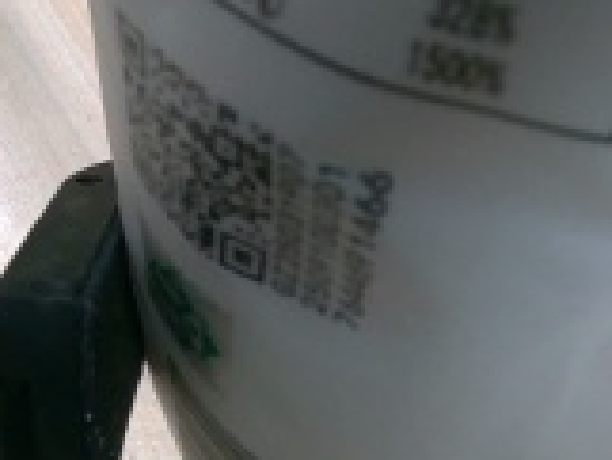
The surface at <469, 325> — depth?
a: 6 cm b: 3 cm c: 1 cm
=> a
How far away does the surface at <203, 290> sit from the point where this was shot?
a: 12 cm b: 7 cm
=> b
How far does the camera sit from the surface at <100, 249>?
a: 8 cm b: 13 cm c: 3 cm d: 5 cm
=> a
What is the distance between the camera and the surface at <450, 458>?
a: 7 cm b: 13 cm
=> a
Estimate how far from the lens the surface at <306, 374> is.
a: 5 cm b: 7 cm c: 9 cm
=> b
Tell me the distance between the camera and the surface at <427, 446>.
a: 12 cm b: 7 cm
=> b
